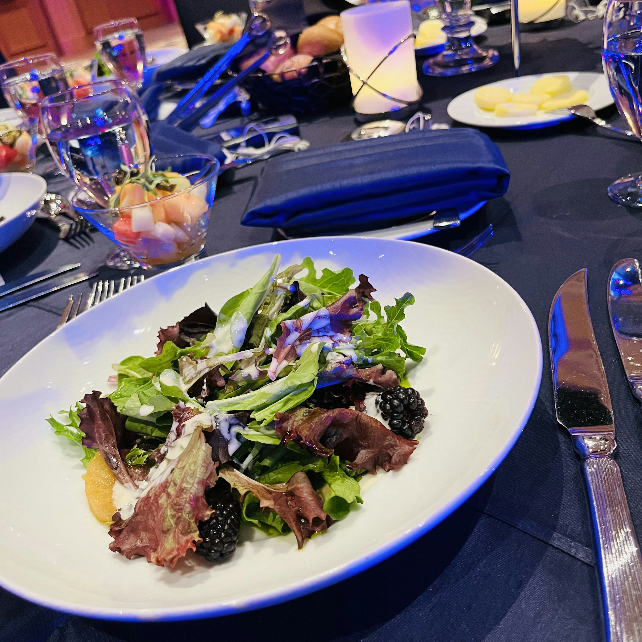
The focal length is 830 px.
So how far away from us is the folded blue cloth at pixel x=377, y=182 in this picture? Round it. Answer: The range from the camera to the folded blue cloth at pixel x=377, y=182 is 60 centimetres.
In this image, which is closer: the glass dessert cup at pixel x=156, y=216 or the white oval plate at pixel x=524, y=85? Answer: Checking the glass dessert cup at pixel x=156, y=216 against the white oval plate at pixel x=524, y=85, the one with less depth is the glass dessert cup.
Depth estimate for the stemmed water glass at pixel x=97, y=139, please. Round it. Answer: Relative to the camera, the stemmed water glass at pixel x=97, y=139 sits at a depth of 70 centimetres.
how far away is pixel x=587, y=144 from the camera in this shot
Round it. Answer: In this image, the depth of pixel x=587, y=144 is roughly 70 centimetres.
